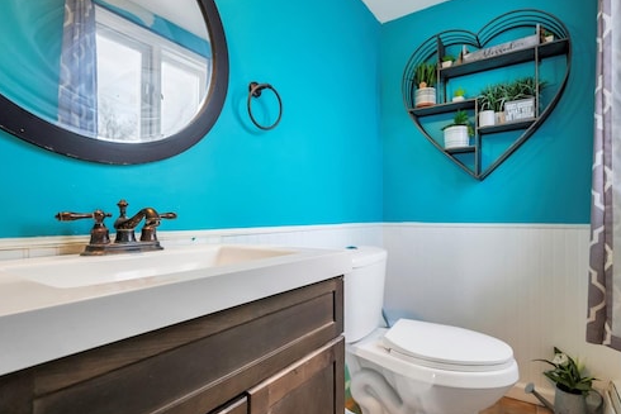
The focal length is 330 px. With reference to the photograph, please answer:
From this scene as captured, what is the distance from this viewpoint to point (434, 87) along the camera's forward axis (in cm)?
187

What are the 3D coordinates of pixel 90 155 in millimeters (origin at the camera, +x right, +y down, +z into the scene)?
(-503, -117, 829)

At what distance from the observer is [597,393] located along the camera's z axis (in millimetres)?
1357

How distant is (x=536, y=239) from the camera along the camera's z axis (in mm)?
1563

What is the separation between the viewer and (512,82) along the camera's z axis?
65.3 inches

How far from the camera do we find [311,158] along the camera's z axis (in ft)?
4.97

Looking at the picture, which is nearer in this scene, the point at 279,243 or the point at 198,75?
the point at 198,75

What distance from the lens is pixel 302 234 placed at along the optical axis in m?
1.41

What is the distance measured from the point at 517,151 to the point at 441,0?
1.00m

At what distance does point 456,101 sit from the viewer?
5.78 ft

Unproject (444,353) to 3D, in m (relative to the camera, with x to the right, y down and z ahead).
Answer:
(0.46, 0.51, 1.07)

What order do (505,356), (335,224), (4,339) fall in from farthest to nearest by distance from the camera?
(335,224), (505,356), (4,339)

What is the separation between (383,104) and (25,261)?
1.92 m

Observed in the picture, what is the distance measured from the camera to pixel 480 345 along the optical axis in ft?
3.74

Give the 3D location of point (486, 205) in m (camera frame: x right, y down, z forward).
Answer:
(0.97, -0.01, 1.72)

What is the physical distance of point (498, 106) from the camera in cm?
167

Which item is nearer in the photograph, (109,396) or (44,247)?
(109,396)

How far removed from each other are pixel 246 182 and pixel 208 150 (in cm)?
18

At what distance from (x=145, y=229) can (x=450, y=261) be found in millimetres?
1553

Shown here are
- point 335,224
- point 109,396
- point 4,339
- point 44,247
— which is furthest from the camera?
point 335,224

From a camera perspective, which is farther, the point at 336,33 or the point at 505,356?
the point at 336,33

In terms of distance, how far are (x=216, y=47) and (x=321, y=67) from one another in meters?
0.64

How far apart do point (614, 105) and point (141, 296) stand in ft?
5.00
